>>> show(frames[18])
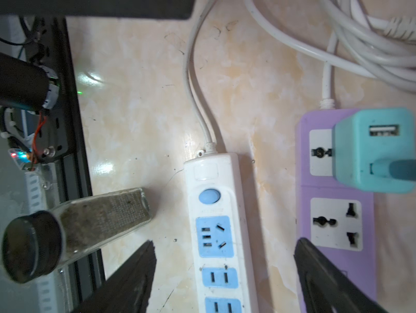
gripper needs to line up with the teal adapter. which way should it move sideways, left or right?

Right

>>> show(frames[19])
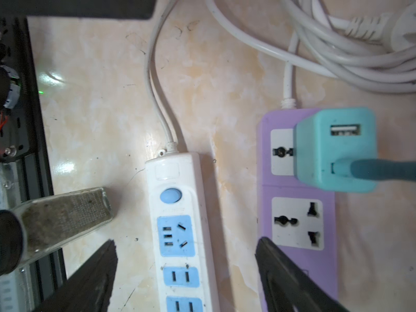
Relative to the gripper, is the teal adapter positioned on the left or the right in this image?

Right

